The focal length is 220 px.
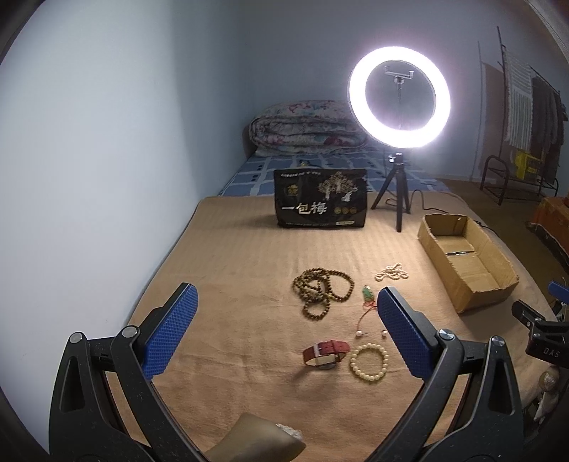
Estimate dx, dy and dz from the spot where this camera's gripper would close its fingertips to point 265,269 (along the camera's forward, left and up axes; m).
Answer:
(0.318, 0.040, -0.060)

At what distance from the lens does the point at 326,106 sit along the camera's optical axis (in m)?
1.131

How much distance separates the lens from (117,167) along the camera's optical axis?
33.4 cm

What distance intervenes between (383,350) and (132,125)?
0.639 m

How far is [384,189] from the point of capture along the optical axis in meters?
0.591

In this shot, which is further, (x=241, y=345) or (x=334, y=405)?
(x=241, y=345)

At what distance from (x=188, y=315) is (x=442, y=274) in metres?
0.457

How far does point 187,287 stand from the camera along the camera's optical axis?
0.100 meters

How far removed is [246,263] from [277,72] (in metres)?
1.496

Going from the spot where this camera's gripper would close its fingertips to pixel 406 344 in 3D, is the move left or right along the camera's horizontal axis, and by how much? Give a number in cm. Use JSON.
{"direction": "right", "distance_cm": 5.2}

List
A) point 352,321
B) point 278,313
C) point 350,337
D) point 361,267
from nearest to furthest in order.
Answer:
point 350,337 → point 352,321 → point 278,313 → point 361,267

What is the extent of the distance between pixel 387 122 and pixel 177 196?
59.9cm

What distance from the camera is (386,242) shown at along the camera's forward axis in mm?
494

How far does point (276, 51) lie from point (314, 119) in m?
0.725

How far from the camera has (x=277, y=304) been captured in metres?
0.370

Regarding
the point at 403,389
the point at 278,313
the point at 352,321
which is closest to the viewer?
the point at 403,389

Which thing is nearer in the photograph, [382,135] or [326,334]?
[326,334]

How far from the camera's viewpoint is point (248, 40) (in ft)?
3.850

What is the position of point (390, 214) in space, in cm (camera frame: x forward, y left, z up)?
(61.0, -31.8, 2.9)

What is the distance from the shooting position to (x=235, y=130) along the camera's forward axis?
1074 millimetres

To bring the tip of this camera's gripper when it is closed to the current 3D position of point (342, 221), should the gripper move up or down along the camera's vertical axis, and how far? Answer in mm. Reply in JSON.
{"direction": "up", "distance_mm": 42}

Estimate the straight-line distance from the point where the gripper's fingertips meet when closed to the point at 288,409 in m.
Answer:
0.224

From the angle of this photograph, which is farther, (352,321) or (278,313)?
(278,313)

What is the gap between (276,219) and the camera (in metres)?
0.618

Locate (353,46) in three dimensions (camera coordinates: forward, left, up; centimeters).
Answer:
(121.1, -52.7, 136.1)

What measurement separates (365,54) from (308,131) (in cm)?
86.7

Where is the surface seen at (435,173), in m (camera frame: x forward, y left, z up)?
(1.747, -1.483, 0.496)
